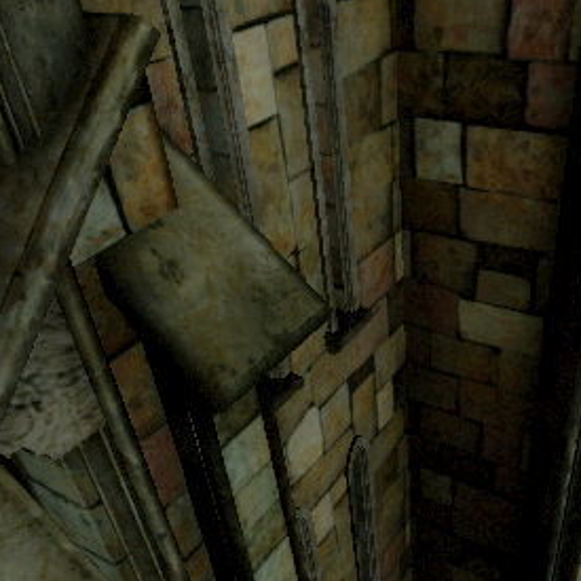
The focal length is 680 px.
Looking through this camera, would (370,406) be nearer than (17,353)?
No

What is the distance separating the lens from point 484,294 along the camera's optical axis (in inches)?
214

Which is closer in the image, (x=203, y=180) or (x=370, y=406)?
(x=203, y=180)

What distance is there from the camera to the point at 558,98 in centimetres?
444

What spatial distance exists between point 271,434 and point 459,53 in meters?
2.84

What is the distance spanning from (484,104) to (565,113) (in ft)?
1.82

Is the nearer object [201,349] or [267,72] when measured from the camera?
[201,349]

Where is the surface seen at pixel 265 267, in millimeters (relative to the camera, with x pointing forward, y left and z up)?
(3175, 103, 82)

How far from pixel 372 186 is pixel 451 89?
84 centimetres

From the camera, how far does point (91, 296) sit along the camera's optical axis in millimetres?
2843

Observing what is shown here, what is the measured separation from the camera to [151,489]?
3.21 m

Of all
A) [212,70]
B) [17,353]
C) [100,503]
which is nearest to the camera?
[17,353]

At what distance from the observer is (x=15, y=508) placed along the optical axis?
2.53m

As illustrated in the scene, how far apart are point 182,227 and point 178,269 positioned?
23cm

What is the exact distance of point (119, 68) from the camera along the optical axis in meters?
2.67

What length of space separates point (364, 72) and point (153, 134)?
7.26 feet

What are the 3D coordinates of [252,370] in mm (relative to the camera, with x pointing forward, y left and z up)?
(2840, 151, -353)

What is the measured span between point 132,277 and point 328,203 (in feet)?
7.43

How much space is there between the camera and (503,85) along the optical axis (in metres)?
4.63

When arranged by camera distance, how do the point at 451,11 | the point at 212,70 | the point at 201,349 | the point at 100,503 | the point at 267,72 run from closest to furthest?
the point at 201,349 < the point at 100,503 < the point at 212,70 < the point at 267,72 < the point at 451,11

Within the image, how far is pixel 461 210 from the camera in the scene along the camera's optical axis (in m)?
5.23

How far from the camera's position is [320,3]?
4234 mm

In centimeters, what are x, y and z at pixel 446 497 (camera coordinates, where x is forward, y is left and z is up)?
(684, -168, -222)
